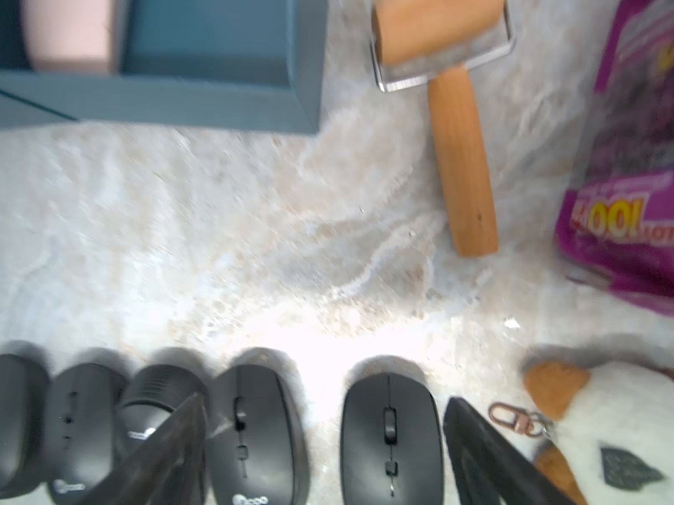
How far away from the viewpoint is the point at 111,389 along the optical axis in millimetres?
191

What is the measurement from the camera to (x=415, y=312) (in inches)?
7.01

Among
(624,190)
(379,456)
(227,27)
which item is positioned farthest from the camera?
(227,27)

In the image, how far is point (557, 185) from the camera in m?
0.164

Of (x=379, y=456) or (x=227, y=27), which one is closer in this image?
(x=379, y=456)

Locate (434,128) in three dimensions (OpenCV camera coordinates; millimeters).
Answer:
(54, -65, 159)

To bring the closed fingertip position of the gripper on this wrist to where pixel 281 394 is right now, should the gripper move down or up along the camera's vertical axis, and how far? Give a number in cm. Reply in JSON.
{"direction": "down", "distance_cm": 3.2}

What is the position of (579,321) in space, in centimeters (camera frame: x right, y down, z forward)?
(14.0, 3.7, 16.6)

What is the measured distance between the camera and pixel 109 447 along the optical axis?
0.183m

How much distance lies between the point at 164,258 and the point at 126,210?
0.142 ft

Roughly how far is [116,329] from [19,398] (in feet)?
0.248

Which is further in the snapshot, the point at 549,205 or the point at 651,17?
the point at 549,205

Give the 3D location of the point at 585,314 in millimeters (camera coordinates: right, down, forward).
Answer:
(143, 34, 166)

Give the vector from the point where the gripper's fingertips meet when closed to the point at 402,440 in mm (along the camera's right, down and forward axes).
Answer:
(38, 48, 65)

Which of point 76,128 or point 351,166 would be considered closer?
point 351,166

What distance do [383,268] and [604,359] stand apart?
13.4 centimetres

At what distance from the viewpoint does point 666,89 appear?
0.374 feet

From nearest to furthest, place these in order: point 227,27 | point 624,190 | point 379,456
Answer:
point 624,190 < point 379,456 < point 227,27

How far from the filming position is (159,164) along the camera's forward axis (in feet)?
0.640

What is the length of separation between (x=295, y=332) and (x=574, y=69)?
0.717ft

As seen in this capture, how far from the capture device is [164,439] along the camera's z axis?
0.073m

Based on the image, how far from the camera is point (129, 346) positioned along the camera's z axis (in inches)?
8.05

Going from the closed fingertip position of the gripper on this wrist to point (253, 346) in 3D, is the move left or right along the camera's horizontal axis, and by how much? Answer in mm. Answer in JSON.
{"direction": "left", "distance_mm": 56}

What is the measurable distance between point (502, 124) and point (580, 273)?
8.8 cm

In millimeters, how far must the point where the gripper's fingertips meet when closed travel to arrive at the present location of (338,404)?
102

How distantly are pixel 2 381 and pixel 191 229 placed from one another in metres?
0.171

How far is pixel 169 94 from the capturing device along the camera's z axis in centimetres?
13.3
